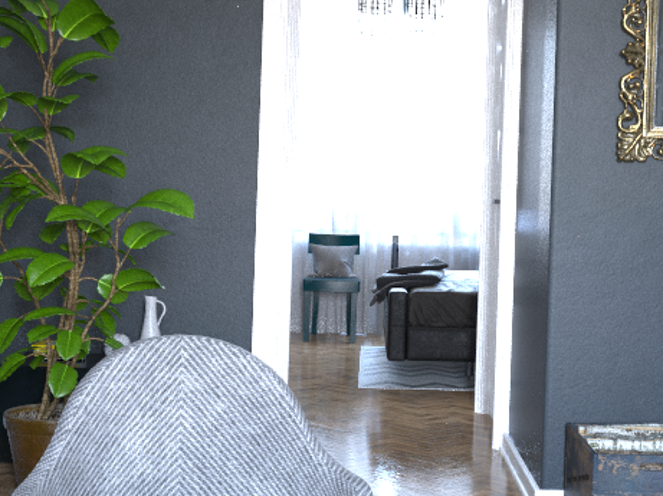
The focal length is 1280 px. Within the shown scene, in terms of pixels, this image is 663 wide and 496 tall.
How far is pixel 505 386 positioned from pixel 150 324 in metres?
1.56

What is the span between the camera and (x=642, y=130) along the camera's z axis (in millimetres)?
4440

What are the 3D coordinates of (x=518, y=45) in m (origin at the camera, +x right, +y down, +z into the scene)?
(0.82, -0.90, 5.56)

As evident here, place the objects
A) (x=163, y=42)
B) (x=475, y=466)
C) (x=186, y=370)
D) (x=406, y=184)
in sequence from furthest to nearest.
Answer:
(x=406, y=184)
(x=163, y=42)
(x=475, y=466)
(x=186, y=370)

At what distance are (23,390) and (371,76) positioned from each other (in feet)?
18.0

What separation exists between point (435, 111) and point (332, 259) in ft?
4.74

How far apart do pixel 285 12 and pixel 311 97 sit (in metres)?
4.52

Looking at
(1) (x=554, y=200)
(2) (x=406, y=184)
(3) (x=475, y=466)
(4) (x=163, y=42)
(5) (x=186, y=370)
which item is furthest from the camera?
(2) (x=406, y=184)

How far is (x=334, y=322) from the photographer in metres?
10.2

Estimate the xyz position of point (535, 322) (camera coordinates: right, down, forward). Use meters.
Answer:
(0.78, 0.28, 4.81)

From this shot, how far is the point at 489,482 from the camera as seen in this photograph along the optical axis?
4.99 metres

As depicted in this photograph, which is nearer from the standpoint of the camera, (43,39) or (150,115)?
(43,39)

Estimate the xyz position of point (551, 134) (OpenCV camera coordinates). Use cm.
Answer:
(79, -41, 453)

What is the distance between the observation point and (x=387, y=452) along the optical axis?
5.55 m

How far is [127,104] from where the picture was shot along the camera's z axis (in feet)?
18.6

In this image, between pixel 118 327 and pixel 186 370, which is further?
pixel 118 327

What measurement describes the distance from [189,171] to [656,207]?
7.05ft

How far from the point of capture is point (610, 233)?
14.7ft

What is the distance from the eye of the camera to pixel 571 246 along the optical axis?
4.49 metres

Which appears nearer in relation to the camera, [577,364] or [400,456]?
[577,364]

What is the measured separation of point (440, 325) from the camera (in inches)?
295

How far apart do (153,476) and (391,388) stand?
4.89 metres

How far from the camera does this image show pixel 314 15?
33.2 feet
